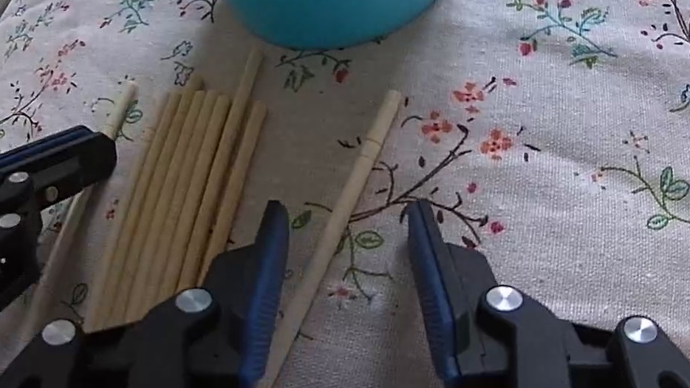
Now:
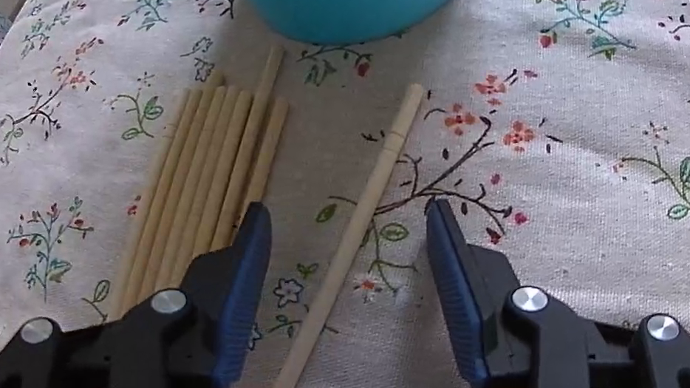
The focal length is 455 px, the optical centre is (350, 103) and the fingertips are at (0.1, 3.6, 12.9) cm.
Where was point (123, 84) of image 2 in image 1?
[103, 87]
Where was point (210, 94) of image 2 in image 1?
[189, 99]
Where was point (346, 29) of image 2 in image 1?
[326, 35]
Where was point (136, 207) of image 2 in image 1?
[114, 210]
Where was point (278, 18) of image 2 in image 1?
[258, 23]
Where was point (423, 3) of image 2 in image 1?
[403, 9]
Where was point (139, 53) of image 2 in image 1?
[120, 56]
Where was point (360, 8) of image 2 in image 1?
[339, 13]
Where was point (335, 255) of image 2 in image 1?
[310, 262]
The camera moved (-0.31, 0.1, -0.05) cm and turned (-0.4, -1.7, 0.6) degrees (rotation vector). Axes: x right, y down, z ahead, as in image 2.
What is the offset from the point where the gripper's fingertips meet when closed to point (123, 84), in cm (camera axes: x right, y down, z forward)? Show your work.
Match in image 1: (103, 87)
Lens distortion: too large to triangulate
Estimated depth ~ 18.9 cm
Right of the camera ~ -10.4 cm
Down from the camera ~ -0.9 cm
Offset = (right, down, depth) - fingertips = (-10.4, -0.9, 18.9) - (0.1, 3.6, 12.9) = (-10.5, -4.5, 6.0) cm
Between the fingers? no
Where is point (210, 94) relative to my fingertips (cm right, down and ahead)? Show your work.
Match in image 1: (189, 99)
Lens distortion: small
Without the rotation = (189, 99) rotated by (0.4, 1.7, -0.6) degrees = (204, 97)
Disparity in x = 204 - 210 = -6 px, too small to triangulate
Estimated depth ~ 17.0 cm
Right of the camera ~ -5.4 cm
Down from the camera ~ -0.3 cm
Offset = (right, down, depth) - fingertips = (-5.4, -0.3, 17.0) - (0.1, 3.6, 12.9) = (-5.5, -3.9, 4.1) cm
Between the fingers? no
